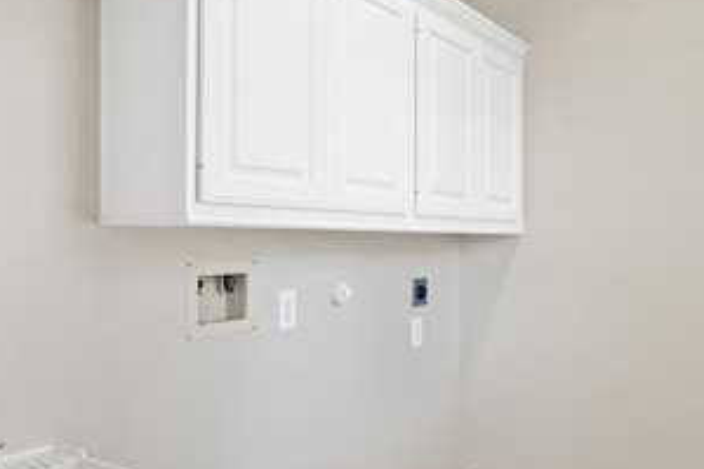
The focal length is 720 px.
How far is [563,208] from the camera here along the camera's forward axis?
9.71ft

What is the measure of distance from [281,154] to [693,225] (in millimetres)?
1687

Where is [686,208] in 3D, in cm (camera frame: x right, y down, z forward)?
(127, -10, 267)

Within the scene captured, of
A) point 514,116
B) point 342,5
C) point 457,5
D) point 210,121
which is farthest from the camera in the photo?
point 514,116

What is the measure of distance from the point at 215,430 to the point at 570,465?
159 cm

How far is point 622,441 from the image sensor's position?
280 centimetres

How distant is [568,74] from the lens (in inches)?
117

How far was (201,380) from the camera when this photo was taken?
2.04m

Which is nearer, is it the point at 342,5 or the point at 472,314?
the point at 342,5

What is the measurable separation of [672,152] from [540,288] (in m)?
0.76

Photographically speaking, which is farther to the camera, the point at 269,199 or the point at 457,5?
the point at 457,5

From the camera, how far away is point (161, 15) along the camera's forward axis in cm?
166

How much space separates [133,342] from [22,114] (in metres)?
0.60

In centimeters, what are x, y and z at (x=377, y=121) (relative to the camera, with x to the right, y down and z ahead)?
(8, -34, 221)

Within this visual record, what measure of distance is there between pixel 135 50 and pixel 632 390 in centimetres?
219

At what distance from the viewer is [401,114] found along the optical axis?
7.60 feet

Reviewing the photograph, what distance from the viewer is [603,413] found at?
9.34 ft

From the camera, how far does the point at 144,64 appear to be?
1.70m

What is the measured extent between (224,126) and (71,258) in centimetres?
47

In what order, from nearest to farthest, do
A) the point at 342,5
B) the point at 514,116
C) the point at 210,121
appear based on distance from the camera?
the point at 210,121
the point at 342,5
the point at 514,116

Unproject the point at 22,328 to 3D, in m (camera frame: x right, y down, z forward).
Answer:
(-0.72, 0.21, 1.64)

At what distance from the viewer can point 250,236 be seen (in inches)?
86.5
